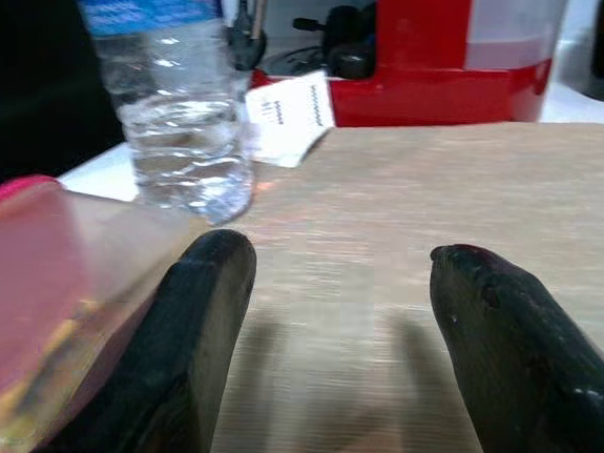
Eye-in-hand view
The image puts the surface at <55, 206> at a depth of 0.14 m.
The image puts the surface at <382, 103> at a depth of 0.34 m.
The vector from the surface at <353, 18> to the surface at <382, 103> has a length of 0.20 m.
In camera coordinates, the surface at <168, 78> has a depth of 0.19 m.
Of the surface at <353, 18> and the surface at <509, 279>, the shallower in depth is the surface at <509, 279>.
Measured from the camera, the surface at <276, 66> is 0.41 m away.
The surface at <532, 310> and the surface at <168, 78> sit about 0.18 m from each other.
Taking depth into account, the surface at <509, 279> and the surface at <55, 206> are 0.13 m apart.
